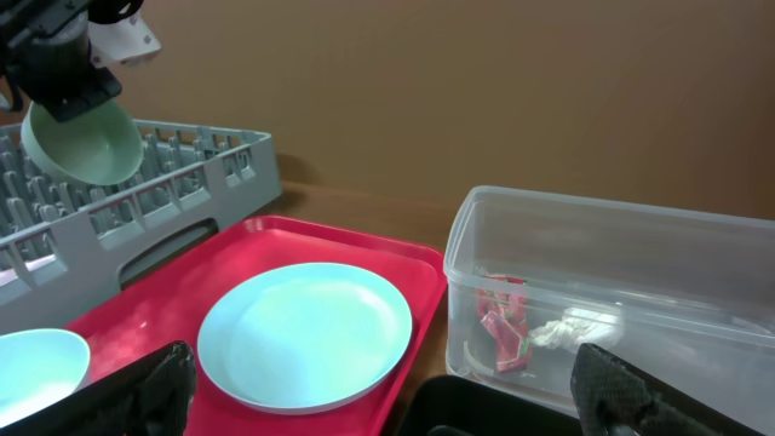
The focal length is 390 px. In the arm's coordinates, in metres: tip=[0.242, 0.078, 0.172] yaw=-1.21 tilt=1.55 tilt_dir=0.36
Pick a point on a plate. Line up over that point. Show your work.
Plate: pixel (308, 336)
Spot straight below the gripper: below the picture
Gap right in the picture ≈ -0.068 m
Gap up in the picture ≈ 0.204 m
Picture right, in the arm's axes = (cos(yaw), sin(yaw)) = (cos(-1.21), sin(-1.21)) = (0.353, -0.936)
Picture up, in the arm's axes = (-sin(yaw), cos(yaw)) = (0.936, 0.353)
Move = gap right * picture right + gap up * picture up = -0.068 * (0.353, -0.936) + 0.204 * (0.936, 0.353) = (0.167, 0.136) m
Goal = tip + move = (0.242, 0.078) + (0.167, 0.136) = (0.409, 0.214) m
Length of the move = sqrt(0.167^2 + 0.136^2) = 0.215 m
Lined up to begin with (within 0.02 m)? 0.215 >= 0.02, so no
